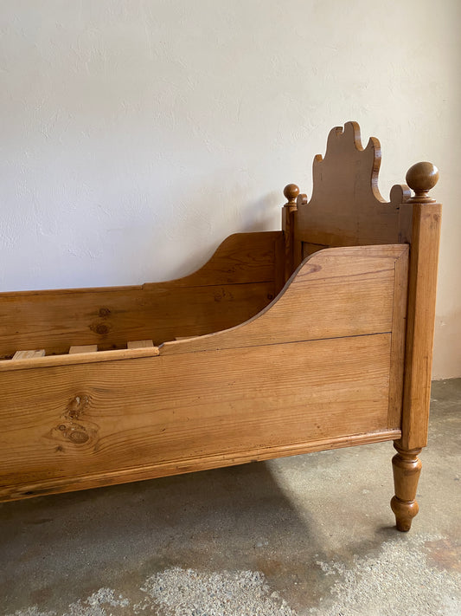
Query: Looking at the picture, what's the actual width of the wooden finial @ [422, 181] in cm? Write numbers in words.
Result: seven centimetres
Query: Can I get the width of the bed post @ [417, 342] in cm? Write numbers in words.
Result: six centimetres
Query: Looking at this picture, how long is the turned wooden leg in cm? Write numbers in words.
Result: twenty centimetres
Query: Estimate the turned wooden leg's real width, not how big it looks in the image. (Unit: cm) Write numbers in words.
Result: six centimetres
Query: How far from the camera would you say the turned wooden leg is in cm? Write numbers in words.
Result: one hundred eighty-one centimetres
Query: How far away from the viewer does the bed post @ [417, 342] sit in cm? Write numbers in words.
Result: one hundred seventy-three centimetres
